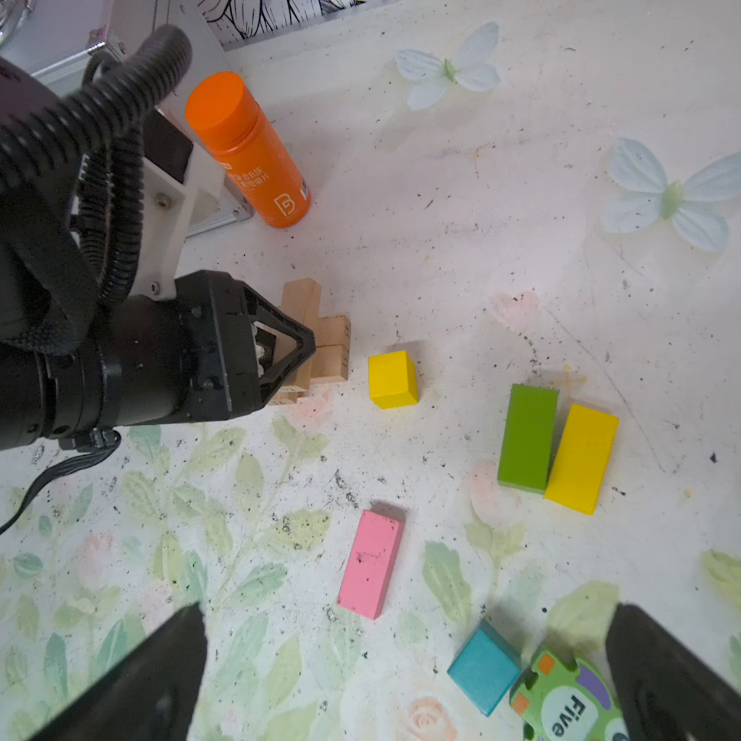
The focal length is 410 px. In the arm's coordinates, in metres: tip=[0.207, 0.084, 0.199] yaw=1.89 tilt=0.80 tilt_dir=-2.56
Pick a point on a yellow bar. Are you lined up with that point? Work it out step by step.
Yellow bar: at (581, 459)
Spot straight below the gripper: (478, 562)
Offset right in the picture ≈ 0.069 m
Offset up in the picture ≈ 0.058 m
Picture right, in the arm's axes = (cos(yaw), sin(yaw)) = (cos(1.89), sin(1.89)) = (-0.314, 0.949)
Picture up, in the arm's axes = (-sin(yaw), cos(yaw)) = (-0.949, -0.314)
Move = offset right × picture right + offset up × picture up = 0.069 × (-0.314, 0.949) + 0.058 × (-0.949, -0.314) = (-0.077, 0.047) m
New position = tip + move = (0.207, 0.084) + (-0.077, 0.047) = (0.130, 0.131) m
Length of the move = √((-0.077)² + 0.047²) = 0.090 m
Lined up (within 0.02 m)? 0.090 ≥ 0.02, so no
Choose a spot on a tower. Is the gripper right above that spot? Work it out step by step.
Tower: at (330, 340)
Spot straight below the gripper: (478, 562)
Offset right in the picture ≈ -0.109 m
Offset up in the picture ≈ 0.154 m
Picture right, in the arm's axes = (cos(yaw), sin(yaw)) = (cos(1.89), sin(1.89)) = (-0.314, 0.949)
Picture up, in the arm's axes = (-sin(yaw), cos(yaw)) = (-0.949, -0.314)
Move = offset right × picture right + offset up × picture up = -0.109 × (-0.314, 0.949) + 0.154 × (-0.949, -0.314) = (-0.112, -0.152) m
New position = tip + move = (0.207, 0.084) + (-0.112, -0.152) = (0.095, -0.068) m
Length of the move = √((-0.112)² + (-0.152)²) = 0.189 m
Lined up (within 0.02 m)? 0.189 ≥ 0.02, so no
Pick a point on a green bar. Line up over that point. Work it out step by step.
Green bar: at (528, 436)
Spot straight below the gripper: (478, 562)
Offset right in the picture ≈ 0.038 m
Offset up in the picture ≈ 0.071 m
Picture right, in the arm's axes = (cos(yaw), sin(yaw)) = (cos(1.89), sin(1.89)) = (-0.314, 0.949)
Picture up, in the arm's axes = (-sin(yaw), cos(yaw)) = (-0.949, -0.314)
Move = offset right × picture right + offset up × picture up = 0.038 × (-0.314, 0.949) + 0.071 × (-0.949, -0.314) = (-0.079, 0.014) m
New position = tip + move = (0.207, 0.084) + (-0.079, 0.014) = (0.128, 0.098) m
Length of the move = √((-0.079)² + 0.014²) = 0.080 m
Lined up to begin with (within 0.02 m)? 0.080 ≥ 0.02, so no
